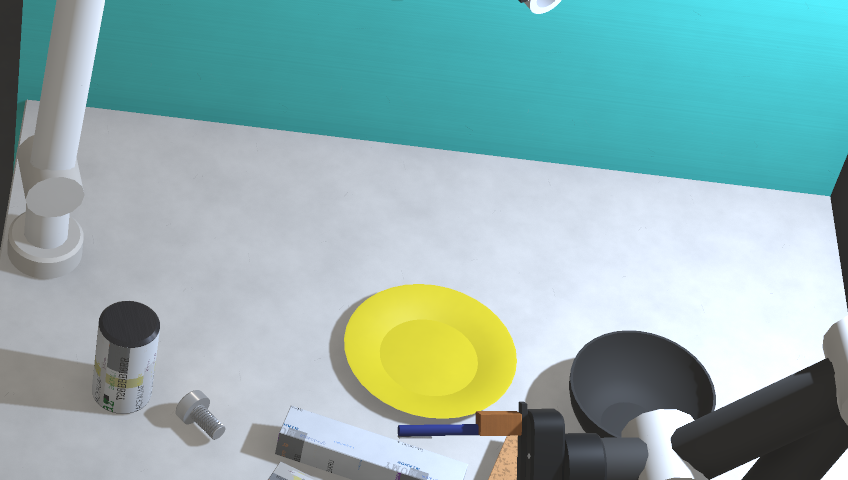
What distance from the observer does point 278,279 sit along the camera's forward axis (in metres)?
2.858

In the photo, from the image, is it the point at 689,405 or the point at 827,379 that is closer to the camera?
the point at 827,379

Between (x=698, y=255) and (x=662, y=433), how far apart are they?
610 millimetres

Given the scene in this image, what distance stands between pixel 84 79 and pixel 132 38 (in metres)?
0.320

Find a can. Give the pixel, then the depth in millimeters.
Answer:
(125,357), 2610 millimeters

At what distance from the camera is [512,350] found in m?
2.819

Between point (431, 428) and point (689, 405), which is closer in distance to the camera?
point (431, 428)

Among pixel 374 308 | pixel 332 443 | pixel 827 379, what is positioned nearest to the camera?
pixel 827 379

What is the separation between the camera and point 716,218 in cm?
304.7

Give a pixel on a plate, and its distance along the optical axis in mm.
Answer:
(430, 351), 2815 mm

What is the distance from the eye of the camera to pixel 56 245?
278.6 centimetres

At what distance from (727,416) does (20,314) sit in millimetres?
846

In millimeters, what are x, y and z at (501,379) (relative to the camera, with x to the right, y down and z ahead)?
(89, 160, 2789)

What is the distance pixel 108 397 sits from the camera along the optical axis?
2.664 meters

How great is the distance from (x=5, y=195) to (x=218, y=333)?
4.830 feet

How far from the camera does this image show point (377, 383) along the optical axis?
2758 millimetres

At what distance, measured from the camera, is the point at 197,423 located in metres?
2.671

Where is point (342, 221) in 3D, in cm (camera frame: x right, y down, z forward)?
(-9.8, -2.2, 293.8)

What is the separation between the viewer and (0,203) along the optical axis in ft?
13.620
